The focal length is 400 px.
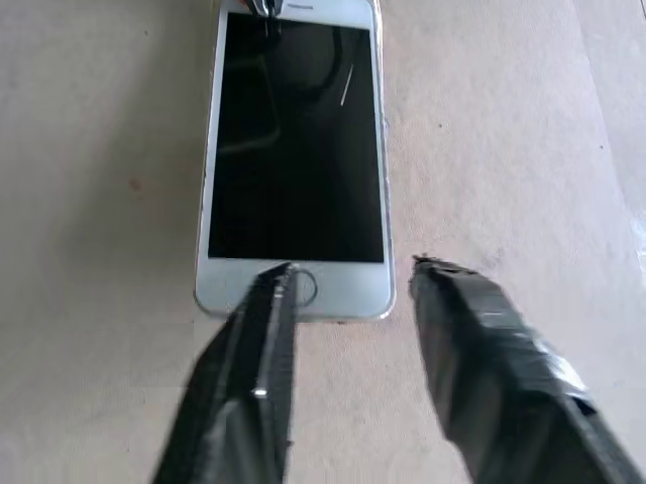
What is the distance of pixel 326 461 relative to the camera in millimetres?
127

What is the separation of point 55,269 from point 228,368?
0.294 ft

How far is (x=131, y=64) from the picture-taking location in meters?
0.14

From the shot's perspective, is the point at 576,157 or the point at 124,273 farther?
the point at 576,157

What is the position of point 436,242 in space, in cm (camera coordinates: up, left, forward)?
(0.0, -4.4, 14.6)

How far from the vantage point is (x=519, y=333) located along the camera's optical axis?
0.07 meters

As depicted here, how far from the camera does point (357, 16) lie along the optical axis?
0.14 metres

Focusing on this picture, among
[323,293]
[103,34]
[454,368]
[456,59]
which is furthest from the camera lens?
[456,59]

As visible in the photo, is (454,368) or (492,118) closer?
(454,368)

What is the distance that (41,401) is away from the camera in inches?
4.51

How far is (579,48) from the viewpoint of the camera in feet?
0.57

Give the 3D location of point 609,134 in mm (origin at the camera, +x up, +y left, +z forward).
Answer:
(47, -128, 171)

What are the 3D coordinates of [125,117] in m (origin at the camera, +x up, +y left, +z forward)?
(0.042, 0.064, 0.132)

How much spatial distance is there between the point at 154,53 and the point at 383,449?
0.511 ft

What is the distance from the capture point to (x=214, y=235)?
0.11 meters

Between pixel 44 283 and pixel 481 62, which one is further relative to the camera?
pixel 481 62

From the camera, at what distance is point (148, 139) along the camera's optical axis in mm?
132

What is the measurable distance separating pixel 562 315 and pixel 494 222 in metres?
0.04

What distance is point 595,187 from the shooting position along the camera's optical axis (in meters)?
0.17

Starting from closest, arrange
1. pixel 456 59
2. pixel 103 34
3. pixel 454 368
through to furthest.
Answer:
1. pixel 454 368
2. pixel 103 34
3. pixel 456 59

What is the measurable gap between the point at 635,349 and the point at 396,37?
0.16m

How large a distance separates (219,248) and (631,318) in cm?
16.5
